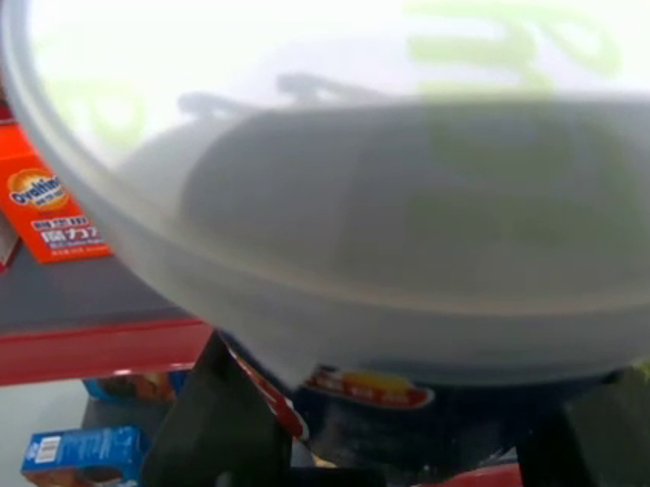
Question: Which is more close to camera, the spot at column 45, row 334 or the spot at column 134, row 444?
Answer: The spot at column 45, row 334.

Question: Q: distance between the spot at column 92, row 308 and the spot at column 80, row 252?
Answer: Approximately 5.0 cm.

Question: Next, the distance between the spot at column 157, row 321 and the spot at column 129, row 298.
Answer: Approximately 3.0 cm.

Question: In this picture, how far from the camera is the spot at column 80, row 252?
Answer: Approximately 39.7 cm.

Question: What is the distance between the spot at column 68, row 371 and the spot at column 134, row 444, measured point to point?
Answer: Approximately 29.7 cm.

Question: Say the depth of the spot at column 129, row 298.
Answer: Approximately 37.6 cm.

